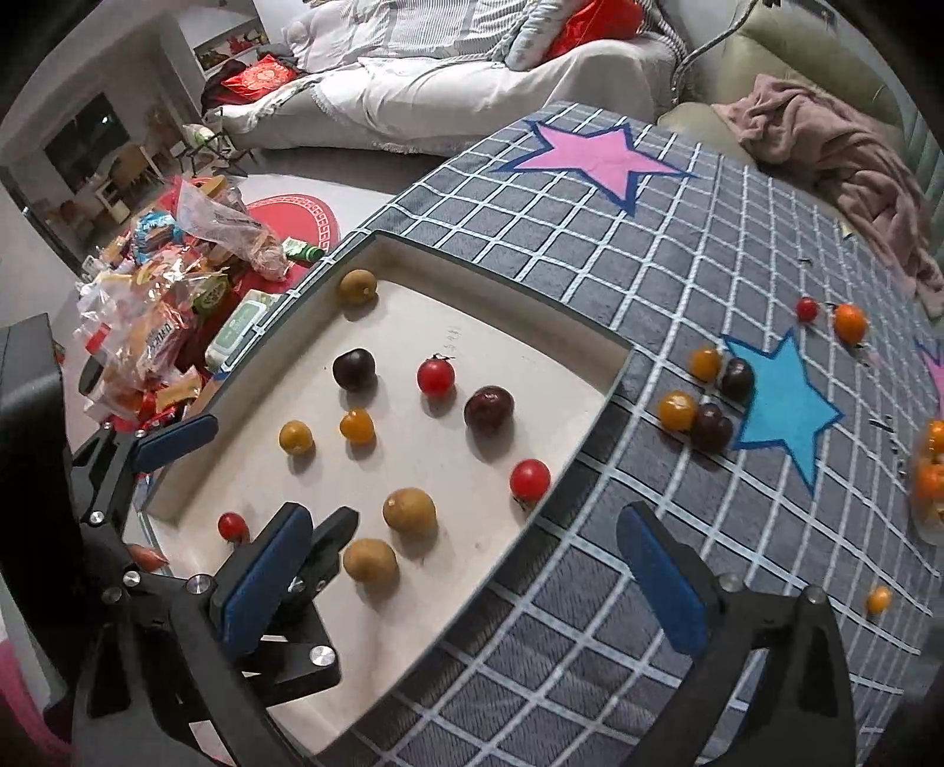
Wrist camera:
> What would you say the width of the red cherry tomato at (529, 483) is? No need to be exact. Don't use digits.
two centimetres
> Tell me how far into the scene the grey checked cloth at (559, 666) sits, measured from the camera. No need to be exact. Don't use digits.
fifteen centimetres
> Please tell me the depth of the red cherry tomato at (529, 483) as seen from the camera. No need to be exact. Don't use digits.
eighteen centimetres
